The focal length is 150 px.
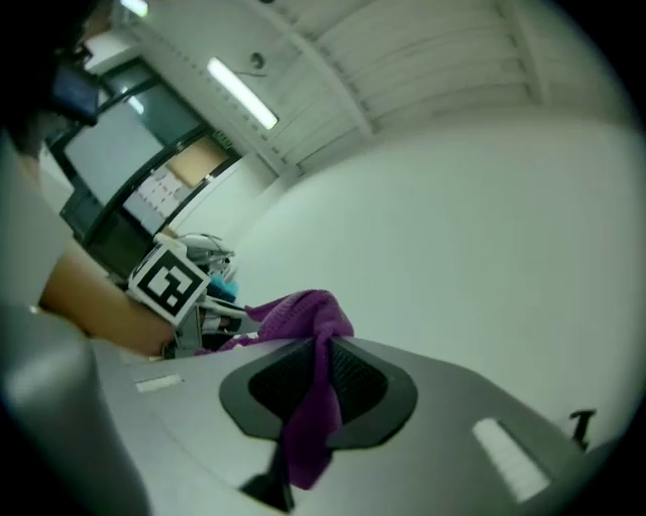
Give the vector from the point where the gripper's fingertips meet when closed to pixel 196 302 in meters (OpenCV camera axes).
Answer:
(-0.138, -0.001, 0.033)

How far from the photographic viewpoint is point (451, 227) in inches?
13.04

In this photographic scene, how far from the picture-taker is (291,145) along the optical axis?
2267mm

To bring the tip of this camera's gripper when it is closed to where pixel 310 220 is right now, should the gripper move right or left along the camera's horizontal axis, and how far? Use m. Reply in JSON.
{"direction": "left", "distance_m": 0.076}

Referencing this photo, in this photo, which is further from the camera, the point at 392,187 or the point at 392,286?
the point at 392,187

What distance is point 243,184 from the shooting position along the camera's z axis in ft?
7.06

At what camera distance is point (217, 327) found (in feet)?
0.54

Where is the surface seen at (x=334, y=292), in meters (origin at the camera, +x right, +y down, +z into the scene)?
(0.030, 0.104, 0.441)

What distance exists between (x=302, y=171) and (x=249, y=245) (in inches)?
76.85

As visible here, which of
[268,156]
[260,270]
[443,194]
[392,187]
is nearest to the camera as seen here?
[443,194]

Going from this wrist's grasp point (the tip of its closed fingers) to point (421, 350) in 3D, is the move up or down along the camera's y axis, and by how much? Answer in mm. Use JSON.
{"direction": "down", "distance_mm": 118}

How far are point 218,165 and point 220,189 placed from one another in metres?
0.74

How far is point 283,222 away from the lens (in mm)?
1212

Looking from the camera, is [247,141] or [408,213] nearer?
[408,213]

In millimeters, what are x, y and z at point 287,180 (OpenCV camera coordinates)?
(-636, -1318, 2417)

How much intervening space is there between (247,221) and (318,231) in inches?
63.44

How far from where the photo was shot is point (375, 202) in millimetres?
616

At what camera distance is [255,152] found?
92.40 inches

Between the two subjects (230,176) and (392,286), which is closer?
(392,286)

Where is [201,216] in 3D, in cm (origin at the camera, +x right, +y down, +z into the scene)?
(-166.6, -56.2, 170.4)

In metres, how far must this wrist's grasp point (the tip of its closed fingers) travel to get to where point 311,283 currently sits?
0.42

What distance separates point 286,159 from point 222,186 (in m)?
1.29

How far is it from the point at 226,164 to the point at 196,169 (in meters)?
0.55

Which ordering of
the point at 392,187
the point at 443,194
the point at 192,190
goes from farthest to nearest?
the point at 192,190
the point at 392,187
the point at 443,194

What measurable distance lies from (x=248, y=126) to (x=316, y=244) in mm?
3053

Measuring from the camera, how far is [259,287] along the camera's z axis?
2.415ft

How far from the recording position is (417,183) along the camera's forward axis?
1.715 feet
